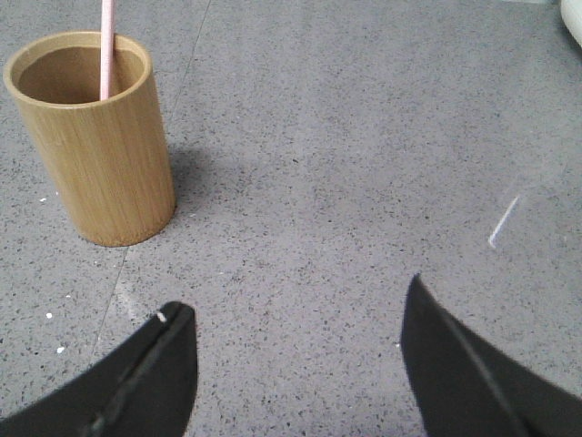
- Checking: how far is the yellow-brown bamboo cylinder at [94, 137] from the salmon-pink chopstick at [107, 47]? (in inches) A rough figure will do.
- ~3 inches
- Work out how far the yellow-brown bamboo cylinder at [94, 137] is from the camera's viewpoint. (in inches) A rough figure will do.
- ~10 inches
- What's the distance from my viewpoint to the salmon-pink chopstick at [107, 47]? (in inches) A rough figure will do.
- ~11 inches
